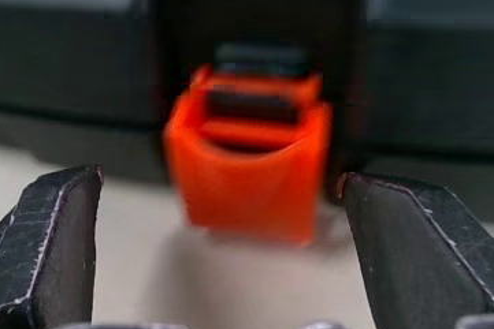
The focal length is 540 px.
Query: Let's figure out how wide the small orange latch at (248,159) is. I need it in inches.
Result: 1.1 inches wide.
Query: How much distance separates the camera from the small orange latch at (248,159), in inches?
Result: It's roughly 3.7 inches from the lens.
